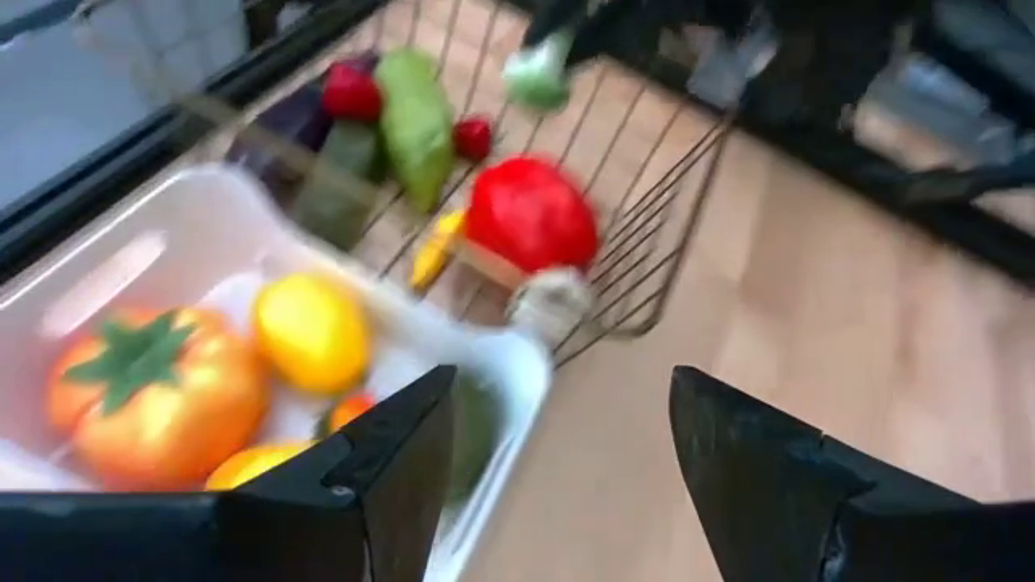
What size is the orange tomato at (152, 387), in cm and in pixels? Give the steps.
True size ≈ 7.3 cm
Edges: (102, 328), (218, 465)
Size in pixels = √((218 - 102)² + (465 - 328)²) = 180 px
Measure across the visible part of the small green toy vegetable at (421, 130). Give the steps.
True size ≈ 4.5 cm
Edges: (384, 134), (452, 127)
Size in pixels = √((452 - 384)² + (134 - 127)²) = 68 px
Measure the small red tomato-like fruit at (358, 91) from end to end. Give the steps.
True size ≈ 3.6 cm
Edges: (323, 87), (381, 95)
Size in pixels = √((381 - 323)² + (95 - 87)²) = 59 px
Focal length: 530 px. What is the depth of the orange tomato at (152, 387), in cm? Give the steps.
Depth = focal length · true size / size in pixels = 530 · 7.3 / 180 = 21.5 cm
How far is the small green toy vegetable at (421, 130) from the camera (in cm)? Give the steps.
Depth = focal length · true size / size in pixels = 530 · 4.5 / 68 = 35.1 cm
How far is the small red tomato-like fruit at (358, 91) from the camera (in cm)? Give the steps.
Depth = focal length · true size / size in pixels = 530 · 3.6 / 59 = 32.3 cm
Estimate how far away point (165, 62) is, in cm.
35.8
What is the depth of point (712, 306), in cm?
39.2
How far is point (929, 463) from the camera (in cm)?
37.3
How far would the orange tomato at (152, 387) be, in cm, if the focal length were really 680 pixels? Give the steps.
Depth = focal length · true size / size in pixels = 680 · 7.3 / 180 = 27.6 cm
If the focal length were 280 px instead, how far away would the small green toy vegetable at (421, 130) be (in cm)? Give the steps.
Depth = focal length · true size / size in pixels = 280 · 4.5 / 68 = 18.5 cm
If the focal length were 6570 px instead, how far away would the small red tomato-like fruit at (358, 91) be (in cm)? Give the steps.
Depth = focal length · true size / size in pixels = 6570 · 3.6 / 59 = 400.9 cm
